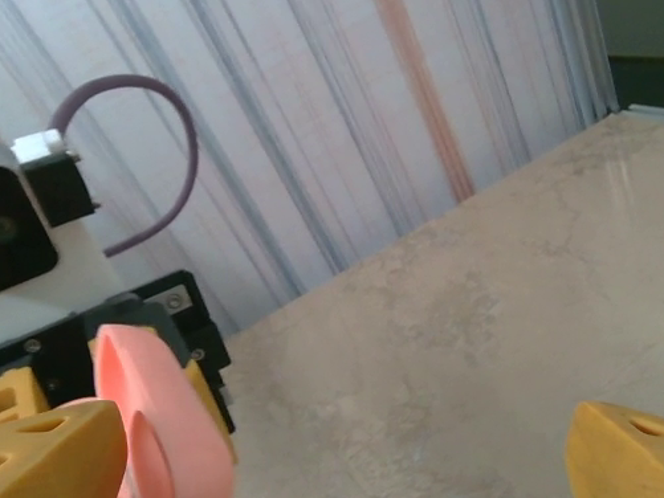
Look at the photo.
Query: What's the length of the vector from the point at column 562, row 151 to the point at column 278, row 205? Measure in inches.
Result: 16.0 in
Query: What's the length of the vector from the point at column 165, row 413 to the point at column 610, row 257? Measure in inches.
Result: 19.8 in
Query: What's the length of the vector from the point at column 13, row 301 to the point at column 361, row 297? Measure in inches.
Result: 19.6 in
